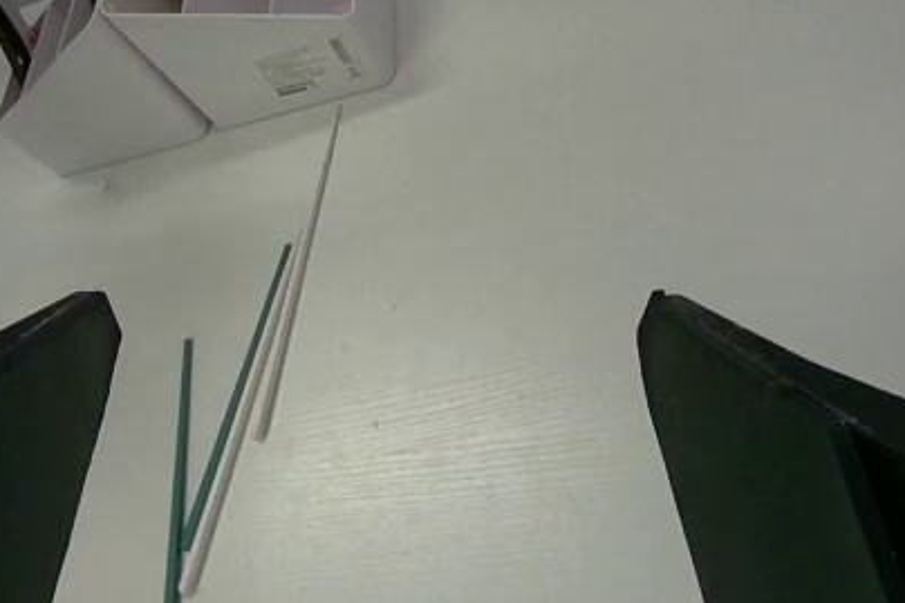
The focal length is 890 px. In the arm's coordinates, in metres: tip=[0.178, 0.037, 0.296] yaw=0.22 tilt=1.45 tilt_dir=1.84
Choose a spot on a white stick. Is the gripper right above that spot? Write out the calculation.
White stick: at (305, 238)
Where the gripper would land: (652, 589)
Error right in the image ≈ -0.179 m
Error up in the image ≈ 0.215 m
Image right, in the arm's axes = (cos(yaw), sin(yaw)) = (cos(0.22), sin(0.22)) = (0.976, 0.218)
Image up, in the arm's axes = (-sin(yaw), cos(yaw)) = (-0.218, 0.976)
Move = error right × image right + error up × image up = -0.179 × (0.976, 0.218) + 0.215 × (-0.218, 0.976) = (-0.222, 0.171) m
Goal = tip + move = (0.178, 0.037) + (-0.222, 0.171) = (-0.044, 0.208) m
Distance to move = √((-0.222)² + 0.171²) = 0.280 m
Lined up (within 0.02 m)? 0.280 ≥ 0.02, so no
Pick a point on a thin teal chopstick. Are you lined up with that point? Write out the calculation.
Thin teal chopstick: at (227, 427)
Where the gripper would land: (652, 589)
Error right in the image ≈ -0.223 m
Error up in the image ≈ 0.099 m
Image right, in the arm's axes = (cos(yaw), sin(yaw)) = (cos(0.22), sin(0.22)) = (0.976, 0.218)
Image up, in the arm's axes = (-sin(yaw), cos(yaw)) = (-0.218, 0.976)
Move = error right × image right + error up × image up = -0.223 × (0.976, 0.218) + 0.099 × (-0.218, 0.976) = (-0.239, 0.048) m
Goal = tip + move = (0.178, 0.037) + (-0.239, 0.048) = (-0.061, 0.085) m
Distance to move = √((-0.239)² + 0.048²) = 0.244 m
Lined up (within 0.02 m)? 0.244 ≥ 0.02, so no
